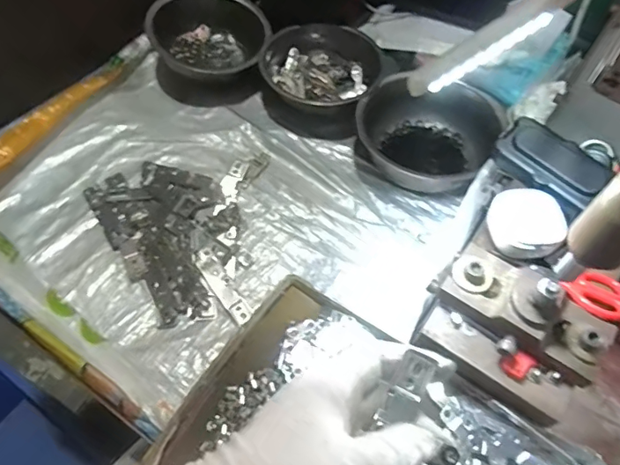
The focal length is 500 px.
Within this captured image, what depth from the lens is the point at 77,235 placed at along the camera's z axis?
0.517 m

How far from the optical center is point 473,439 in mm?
362

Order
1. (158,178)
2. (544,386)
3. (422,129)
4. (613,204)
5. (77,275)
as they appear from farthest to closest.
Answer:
(422,129), (158,178), (77,275), (544,386), (613,204)

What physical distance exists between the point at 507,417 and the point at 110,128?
20.26 inches

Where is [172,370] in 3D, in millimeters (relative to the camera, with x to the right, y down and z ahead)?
(-122, 122, 446)

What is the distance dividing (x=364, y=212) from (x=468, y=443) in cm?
26.2

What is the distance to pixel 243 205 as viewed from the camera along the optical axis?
54.5cm

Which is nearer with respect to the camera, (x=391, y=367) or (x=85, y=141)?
(x=391, y=367)

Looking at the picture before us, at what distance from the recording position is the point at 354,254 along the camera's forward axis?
52.4cm

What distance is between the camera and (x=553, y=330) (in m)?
0.360

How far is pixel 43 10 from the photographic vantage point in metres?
0.632

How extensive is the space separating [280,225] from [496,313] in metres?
0.251

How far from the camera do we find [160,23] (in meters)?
0.668

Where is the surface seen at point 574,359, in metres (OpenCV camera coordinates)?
(0.186, 0.089, 0.352)

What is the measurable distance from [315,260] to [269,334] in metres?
0.131

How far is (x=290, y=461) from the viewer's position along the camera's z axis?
0.228 m

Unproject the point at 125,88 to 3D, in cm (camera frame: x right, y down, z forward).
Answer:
(-23.0, -17.9, 62.3)

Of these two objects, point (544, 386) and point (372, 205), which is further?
point (372, 205)

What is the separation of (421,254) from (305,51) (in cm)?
30.1

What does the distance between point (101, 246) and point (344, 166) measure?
278 mm

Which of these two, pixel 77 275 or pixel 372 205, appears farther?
pixel 372 205

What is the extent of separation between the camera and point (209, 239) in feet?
1.653

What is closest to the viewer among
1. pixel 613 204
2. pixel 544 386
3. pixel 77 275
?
pixel 613 204
